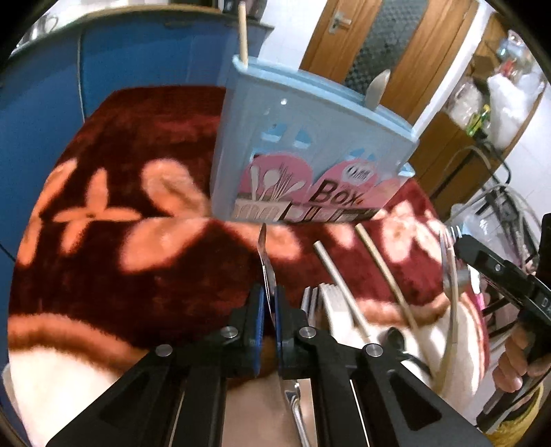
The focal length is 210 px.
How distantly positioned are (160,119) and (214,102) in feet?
0.322

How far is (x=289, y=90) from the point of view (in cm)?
9.0

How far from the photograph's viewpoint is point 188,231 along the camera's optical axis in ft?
0.485

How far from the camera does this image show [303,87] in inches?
3.52

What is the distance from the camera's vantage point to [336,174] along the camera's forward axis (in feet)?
0.473

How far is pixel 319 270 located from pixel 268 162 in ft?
0.293

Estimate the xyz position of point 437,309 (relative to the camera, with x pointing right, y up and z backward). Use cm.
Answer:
(18.8, -8.4, -17.4)

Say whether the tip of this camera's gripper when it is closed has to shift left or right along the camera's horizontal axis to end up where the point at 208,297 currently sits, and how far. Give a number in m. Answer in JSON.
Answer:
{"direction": "left", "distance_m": 0.039}

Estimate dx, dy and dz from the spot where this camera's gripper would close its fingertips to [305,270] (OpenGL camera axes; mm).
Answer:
(26, 8, -27)

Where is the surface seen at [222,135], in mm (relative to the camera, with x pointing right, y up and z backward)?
(-32, 66, -127)

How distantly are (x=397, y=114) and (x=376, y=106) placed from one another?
1.387 metres

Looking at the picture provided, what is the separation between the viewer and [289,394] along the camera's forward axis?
10.3cm

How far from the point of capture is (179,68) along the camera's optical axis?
550 millimetres

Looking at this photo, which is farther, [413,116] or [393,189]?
[413,116]

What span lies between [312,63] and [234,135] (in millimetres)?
1404

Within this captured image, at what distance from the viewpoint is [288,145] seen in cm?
12.0

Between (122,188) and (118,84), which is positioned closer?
(122,188)

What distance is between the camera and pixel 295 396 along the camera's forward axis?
0.104 meters

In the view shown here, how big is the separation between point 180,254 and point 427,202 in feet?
1.317

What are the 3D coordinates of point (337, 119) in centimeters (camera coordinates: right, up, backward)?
(3.9, 6.8, -10.7)

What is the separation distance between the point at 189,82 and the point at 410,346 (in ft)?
3.308

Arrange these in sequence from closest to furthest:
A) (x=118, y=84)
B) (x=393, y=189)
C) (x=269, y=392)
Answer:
1. (x=269, y=392)
2. (x=393, y=189)
3. (x=118, y=84)

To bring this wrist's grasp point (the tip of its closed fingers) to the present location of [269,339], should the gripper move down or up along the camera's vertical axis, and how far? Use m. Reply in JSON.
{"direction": "down", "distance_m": 0.027}

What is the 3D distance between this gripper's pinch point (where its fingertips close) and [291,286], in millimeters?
22

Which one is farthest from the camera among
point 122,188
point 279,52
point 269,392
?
point 279,52

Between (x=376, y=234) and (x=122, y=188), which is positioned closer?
(x=122, y=188)

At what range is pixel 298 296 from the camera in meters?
0.144
